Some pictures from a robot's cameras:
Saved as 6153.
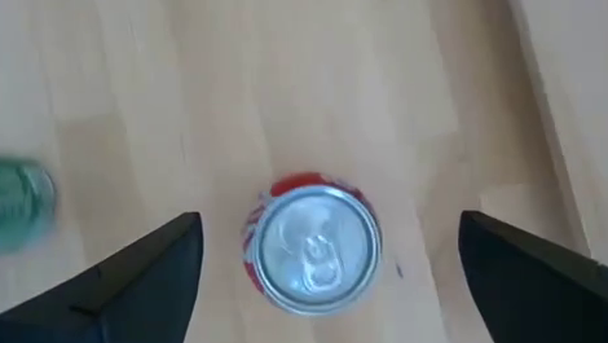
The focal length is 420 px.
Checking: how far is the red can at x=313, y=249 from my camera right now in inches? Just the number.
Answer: 6.9
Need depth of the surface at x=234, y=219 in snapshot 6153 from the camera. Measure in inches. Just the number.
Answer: 11.6
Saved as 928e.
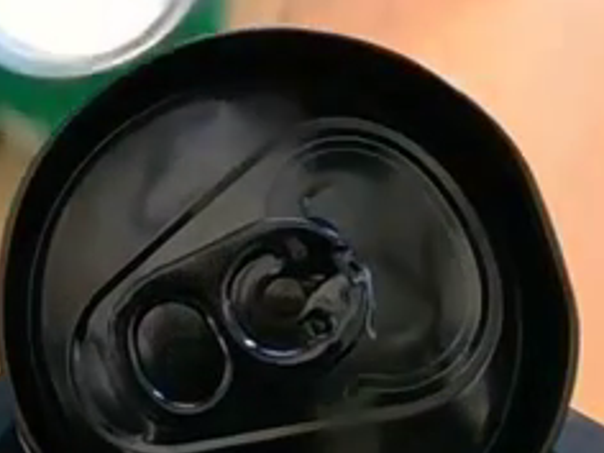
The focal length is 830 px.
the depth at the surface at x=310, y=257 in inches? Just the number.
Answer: 3.2
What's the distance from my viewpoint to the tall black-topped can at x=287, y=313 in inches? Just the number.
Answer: 3.1
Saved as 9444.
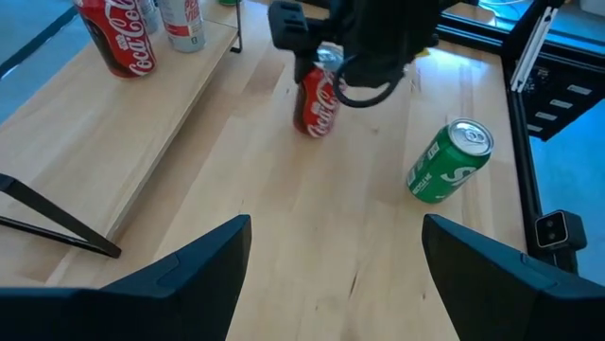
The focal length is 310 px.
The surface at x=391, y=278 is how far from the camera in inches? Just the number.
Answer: 15.0
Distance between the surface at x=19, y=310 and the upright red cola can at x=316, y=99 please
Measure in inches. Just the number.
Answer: 15.5
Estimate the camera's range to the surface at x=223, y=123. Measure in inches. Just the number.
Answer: 18.7
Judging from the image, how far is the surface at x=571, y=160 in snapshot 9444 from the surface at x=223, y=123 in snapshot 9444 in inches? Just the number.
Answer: 82.4
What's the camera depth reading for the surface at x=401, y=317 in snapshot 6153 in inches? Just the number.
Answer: 11.9
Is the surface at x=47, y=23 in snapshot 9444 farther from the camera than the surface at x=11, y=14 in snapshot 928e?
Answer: yes
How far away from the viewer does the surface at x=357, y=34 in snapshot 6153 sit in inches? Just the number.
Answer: 12.0
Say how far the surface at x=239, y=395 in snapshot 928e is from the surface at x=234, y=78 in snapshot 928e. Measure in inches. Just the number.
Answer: 1.3
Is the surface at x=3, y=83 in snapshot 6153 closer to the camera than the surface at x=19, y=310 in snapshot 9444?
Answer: no
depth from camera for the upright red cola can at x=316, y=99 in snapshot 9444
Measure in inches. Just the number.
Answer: 16.1
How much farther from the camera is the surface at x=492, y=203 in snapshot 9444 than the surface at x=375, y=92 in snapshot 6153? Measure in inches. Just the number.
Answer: 6.1
